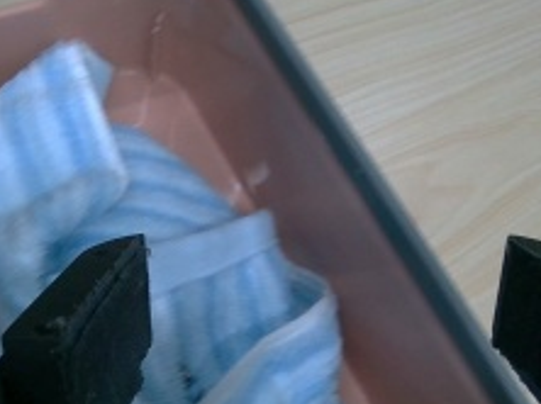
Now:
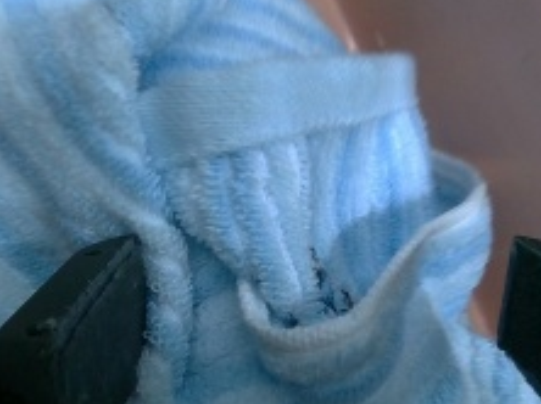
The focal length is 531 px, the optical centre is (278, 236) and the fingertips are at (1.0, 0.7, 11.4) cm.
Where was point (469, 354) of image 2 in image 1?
out of view
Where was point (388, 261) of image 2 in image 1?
[231, 367]
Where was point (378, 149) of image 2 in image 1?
[238, 285]
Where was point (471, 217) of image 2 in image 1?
[308, 325]
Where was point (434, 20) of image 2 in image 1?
[287, 180]
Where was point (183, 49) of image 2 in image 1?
[89, 231]
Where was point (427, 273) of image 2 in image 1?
[274, 371]
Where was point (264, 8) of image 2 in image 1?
[161, 188]
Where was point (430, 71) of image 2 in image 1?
[292, 213]
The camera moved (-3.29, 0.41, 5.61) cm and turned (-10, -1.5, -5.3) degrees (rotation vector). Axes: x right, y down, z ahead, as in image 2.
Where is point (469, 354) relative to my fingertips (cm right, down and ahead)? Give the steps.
Same point in image 1: out of view, so can't triangulate
Depth by eye: about 12.5 cm
Right of the camera = (x - centre x) * depth / focal length = (469 - 278) * 12.5 / 531 = 4.5 cm
Down from the camera = (y - centre y) * depth / focal length = (354 - 236) * 12.5 / 531 = 2.8 cm
Offset = (right, down, depth) - fingertips = (4.5, 2.8, 12.5) - (1.0, 0.7, 11.4) = (3.5, 2.1, 1.1) cm
If I closed now, would that point be between the fingertips? no
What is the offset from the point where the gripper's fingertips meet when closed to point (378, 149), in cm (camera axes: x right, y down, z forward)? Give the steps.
Same point in image 1: (238, 285)
Lens distortion: small
With the camera's turn undone = (238, 285) rotated by (10, 1.5, 5.3) degrees = (252, 189)
Disparity in x = 252 - 378 = -126 px
Pixels from centre = 252 - 278 = -26 px
Depth = (focal length * move right - pixels from centre * move ahead) / disparity = (531 * (-3.29) - (-26) * 5.61) / (-126) = (-1746.99 - (-145.86)) / (-126) = -1601.13 / (-126) = 12.7 cm
Right of the camera = (x - centre x) * depth / focal length = (378 - 278) * 12.7 / 531 = 2.4 cm
Down from the camera = (y - centre y) * depth / focal length = (149 - 236) * 12.7 / 531 = -2.1 cm
Offset = (right, down, depth) - fingertips = (2.4, -2.1, 12.7) - (1.0, 0.7, 11.4) = (1.4, -2.8, 1.3) cm
If I closed now, would that point be between the fingertips? no
